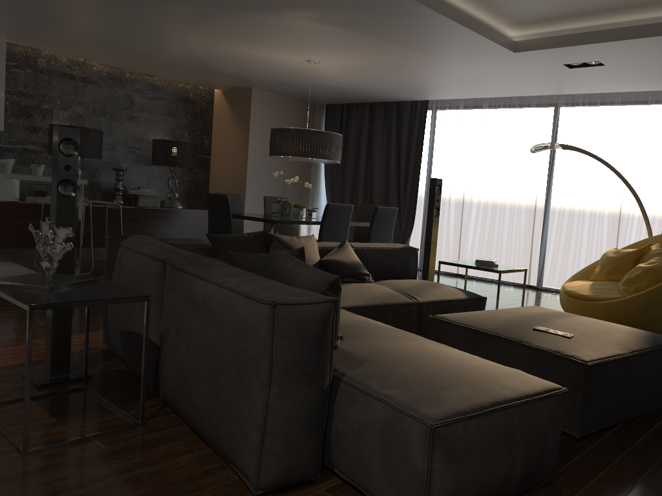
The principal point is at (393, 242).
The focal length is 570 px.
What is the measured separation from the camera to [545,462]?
207cm

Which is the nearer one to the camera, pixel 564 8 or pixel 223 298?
pixel 223 298

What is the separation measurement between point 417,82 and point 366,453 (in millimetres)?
5710

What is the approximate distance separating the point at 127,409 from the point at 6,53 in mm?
6118

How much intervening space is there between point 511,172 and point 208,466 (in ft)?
21.2

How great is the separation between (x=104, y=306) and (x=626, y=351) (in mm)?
2882

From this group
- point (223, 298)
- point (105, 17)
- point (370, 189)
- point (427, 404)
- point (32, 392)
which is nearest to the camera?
point (427, 404)

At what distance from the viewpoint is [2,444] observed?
2.16 metres

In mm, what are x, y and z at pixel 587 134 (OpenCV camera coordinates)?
(2496, -1388, 7322)

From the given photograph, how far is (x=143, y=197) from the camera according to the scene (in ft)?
25.3

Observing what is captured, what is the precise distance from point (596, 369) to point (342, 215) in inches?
134

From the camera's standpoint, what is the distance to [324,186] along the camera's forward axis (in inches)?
382

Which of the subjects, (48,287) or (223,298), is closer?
(223,298)

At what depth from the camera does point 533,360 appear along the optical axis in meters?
2.78

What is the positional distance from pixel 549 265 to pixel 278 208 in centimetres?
369

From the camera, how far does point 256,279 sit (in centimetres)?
220

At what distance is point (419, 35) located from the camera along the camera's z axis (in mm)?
4983

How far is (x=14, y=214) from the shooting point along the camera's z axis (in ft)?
20.8

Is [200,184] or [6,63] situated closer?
[6,63]

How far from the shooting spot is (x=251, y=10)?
468 cm

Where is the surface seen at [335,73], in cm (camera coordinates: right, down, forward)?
(-69, -203, 685)

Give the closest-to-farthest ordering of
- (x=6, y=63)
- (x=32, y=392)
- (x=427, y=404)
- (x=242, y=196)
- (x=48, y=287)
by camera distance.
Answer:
1. (x=427, y=404)
2. (x=48, y=287)
3. (x=32, y=392)
4. (x=6, y=63)
5. (x=242, y=196)

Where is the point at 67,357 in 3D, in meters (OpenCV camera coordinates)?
(-1.67, 0.59, 2.91)
